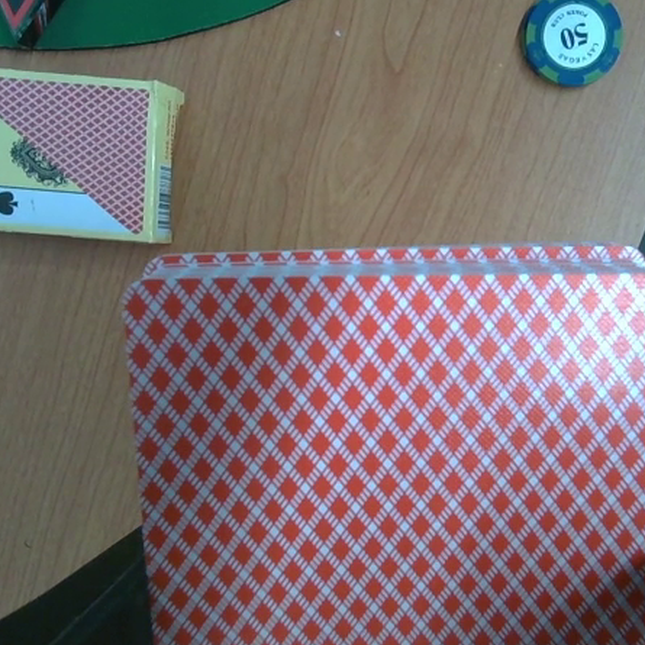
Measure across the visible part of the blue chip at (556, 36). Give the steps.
True span ≈ 4.1 cm
Edge pixels: (521, 36), (621, 36)
Span in pixels = 621 - 521 = 100 px
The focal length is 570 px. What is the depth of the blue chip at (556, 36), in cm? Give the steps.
Depth = focal length · true span / span in pixels = 570 · 4.1 / 100 = 23.4 cm
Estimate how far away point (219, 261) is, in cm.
6.7
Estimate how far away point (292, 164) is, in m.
0.245
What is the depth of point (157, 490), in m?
0.065
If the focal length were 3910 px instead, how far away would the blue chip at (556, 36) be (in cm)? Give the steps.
Depth = focal length · true span / span in pixels = 3910 · 4.1 / 100 = 160.3 cm
